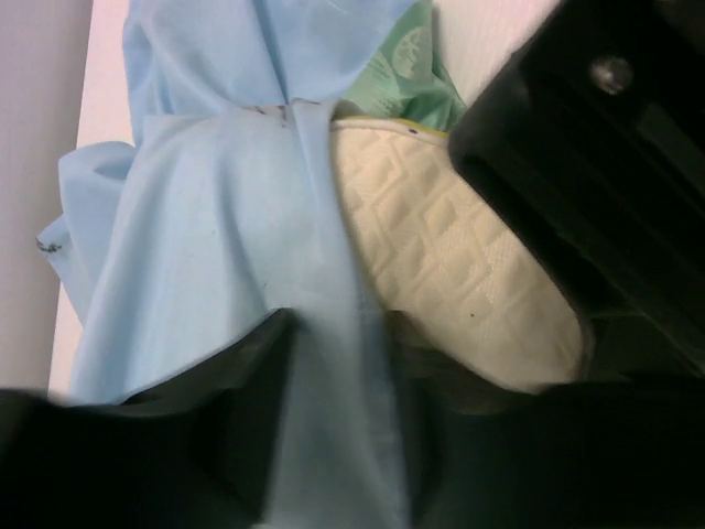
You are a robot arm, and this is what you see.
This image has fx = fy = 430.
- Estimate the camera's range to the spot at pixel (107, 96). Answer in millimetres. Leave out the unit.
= 374
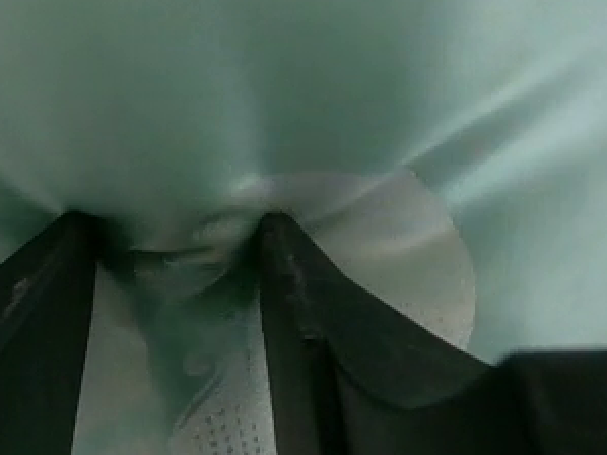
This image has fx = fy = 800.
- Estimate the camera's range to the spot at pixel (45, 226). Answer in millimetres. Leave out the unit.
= 145
